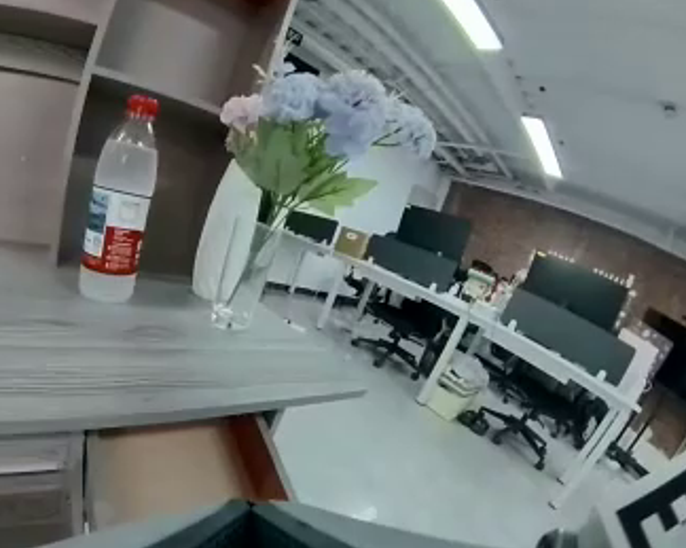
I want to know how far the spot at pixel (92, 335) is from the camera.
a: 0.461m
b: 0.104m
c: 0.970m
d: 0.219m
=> d
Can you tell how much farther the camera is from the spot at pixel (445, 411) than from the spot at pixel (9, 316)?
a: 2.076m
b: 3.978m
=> a
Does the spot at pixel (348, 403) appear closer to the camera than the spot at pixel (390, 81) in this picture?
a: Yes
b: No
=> a
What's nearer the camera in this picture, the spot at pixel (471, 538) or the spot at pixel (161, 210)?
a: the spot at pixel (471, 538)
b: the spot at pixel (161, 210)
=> b
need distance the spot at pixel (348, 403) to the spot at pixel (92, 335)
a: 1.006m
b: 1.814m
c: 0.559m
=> b
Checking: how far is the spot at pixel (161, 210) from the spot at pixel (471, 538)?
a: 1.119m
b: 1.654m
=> b
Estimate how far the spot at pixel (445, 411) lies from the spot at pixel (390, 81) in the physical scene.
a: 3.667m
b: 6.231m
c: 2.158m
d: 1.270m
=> a
